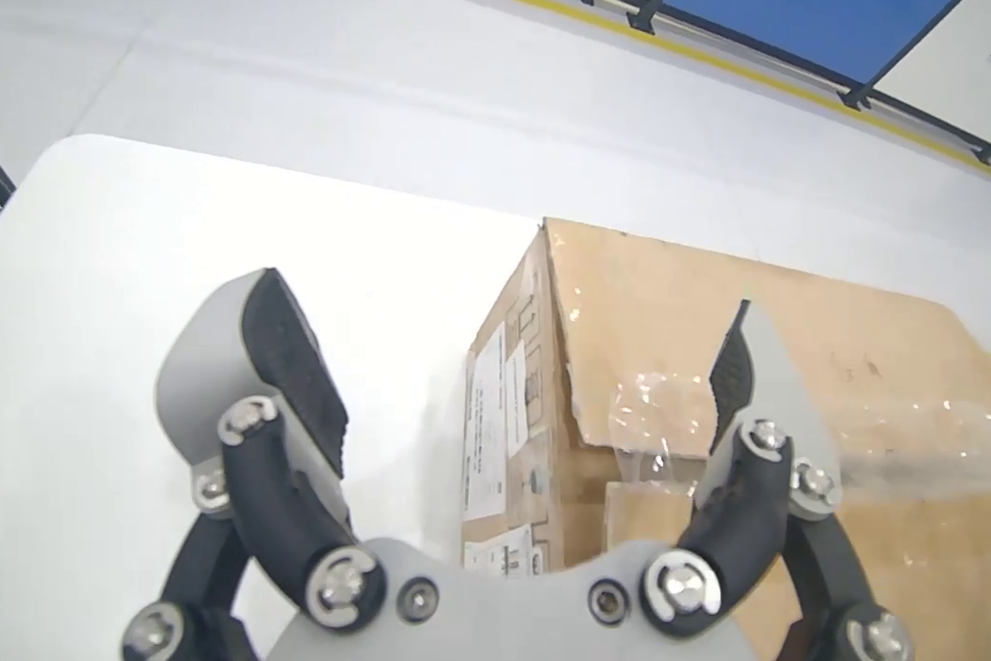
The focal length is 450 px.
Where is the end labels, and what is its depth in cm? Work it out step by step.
Location: (499, 409)
Edges: (485, 516), (487, 341)
Apparent span = √((487 - 485)² + (516 - 341)²) = 175 px
True span ≈ 10.0 cm
Distance = focal length × true span / apparent span = 450 × 10.0 / 175 = 25.7 cm
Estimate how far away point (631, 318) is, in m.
0.20
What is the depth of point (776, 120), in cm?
214.1
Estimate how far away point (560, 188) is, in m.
1.41
